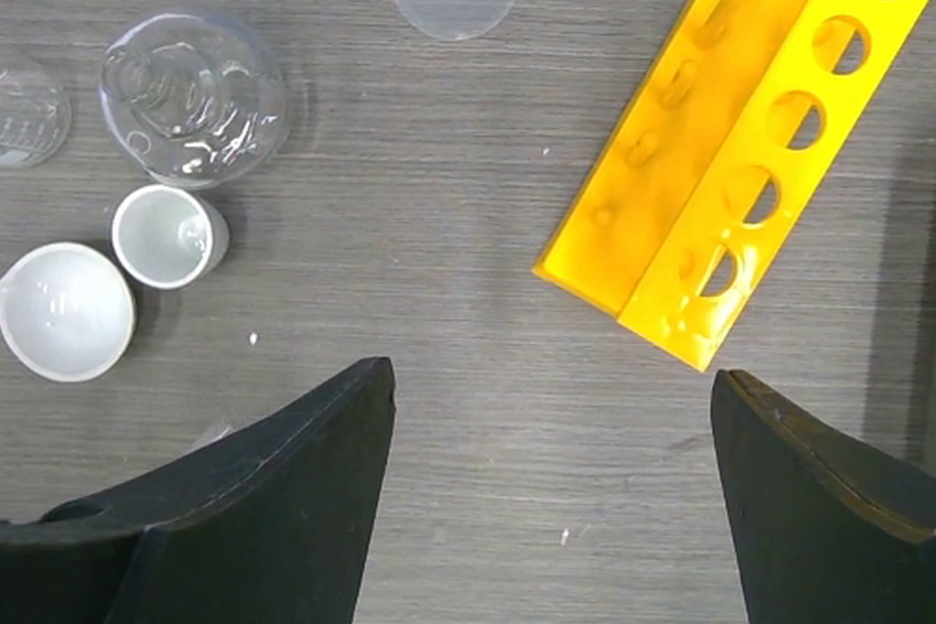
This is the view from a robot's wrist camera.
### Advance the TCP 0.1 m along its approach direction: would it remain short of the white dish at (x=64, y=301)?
yes

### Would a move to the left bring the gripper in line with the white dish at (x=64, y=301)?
yes

